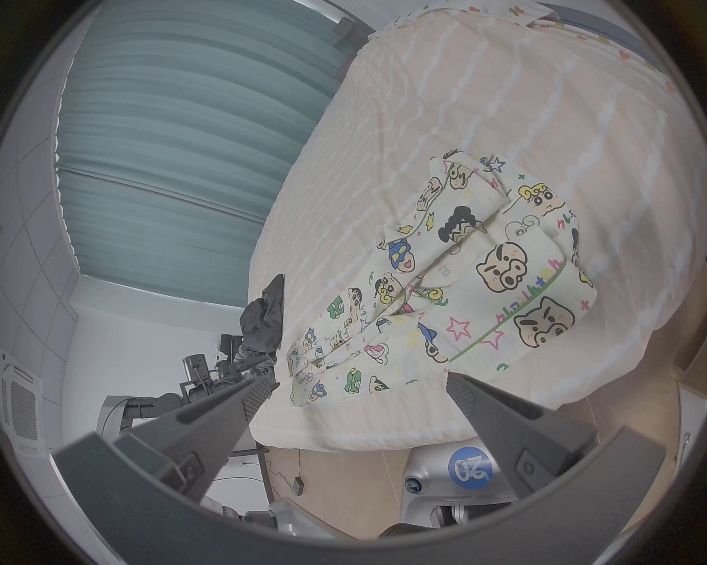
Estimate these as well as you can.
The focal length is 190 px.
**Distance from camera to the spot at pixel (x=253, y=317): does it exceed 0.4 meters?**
yep

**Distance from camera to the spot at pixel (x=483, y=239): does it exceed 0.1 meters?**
yep

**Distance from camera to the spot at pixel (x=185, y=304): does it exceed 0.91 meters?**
yep

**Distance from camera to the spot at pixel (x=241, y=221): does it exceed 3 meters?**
nope

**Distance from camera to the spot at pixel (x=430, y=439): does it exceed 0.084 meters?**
yep

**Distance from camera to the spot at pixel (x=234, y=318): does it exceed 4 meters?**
nope

